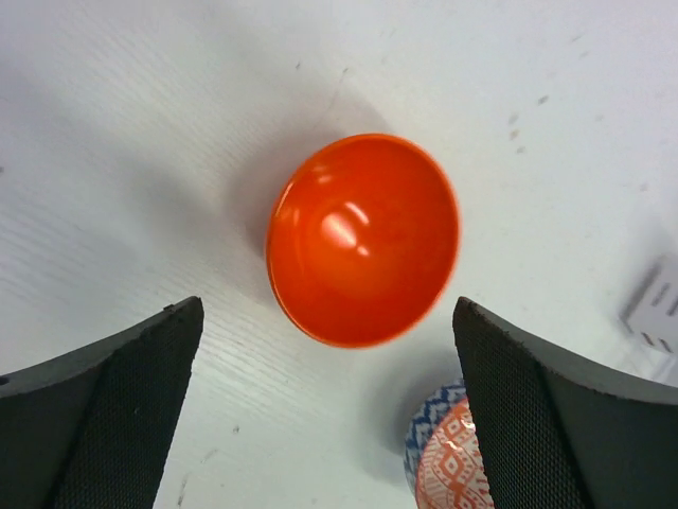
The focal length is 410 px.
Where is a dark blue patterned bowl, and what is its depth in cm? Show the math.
Location: (441, 402)
Edge pixels: (405, 469), (451, 383)
Apparent size = √((451 − 405)² + (469 − 383)²) = 98 px
True size ≈ 7.0 cm
Distance = focal length × true size / apparent size = 410 × 7.0 / 98 = 29.3 cm
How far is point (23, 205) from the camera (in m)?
0.194
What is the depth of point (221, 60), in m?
0.218
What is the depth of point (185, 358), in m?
0.138
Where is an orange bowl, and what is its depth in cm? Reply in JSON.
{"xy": [363, 241], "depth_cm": 25.1}
